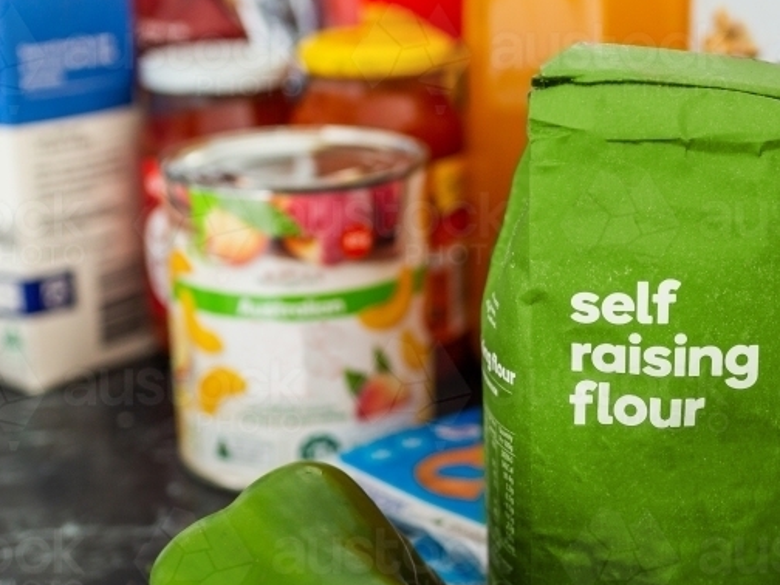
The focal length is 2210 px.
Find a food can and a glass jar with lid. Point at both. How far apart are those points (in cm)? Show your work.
Food can: pixel (296, 296), depth ≈ 70.1 cm
Glass jar with lid: pixel (413, 107), depth ≈ 78.4 cm
Difference in the image plane ≈ 7.5 cm
Depth difference = 78.4 − 70.1 = 8.3 cm
Straight-line distance = √(difference in the image plane² + depth difference²) = √(7.5² + 8.3²) = 11.2 cm
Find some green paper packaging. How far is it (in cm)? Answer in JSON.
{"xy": [691, 356], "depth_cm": 56.9}
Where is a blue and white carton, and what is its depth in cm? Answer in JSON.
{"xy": [23, 130], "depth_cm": 78.5}
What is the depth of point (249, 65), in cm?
80.5
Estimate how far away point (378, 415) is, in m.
0.728
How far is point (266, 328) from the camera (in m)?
0.703
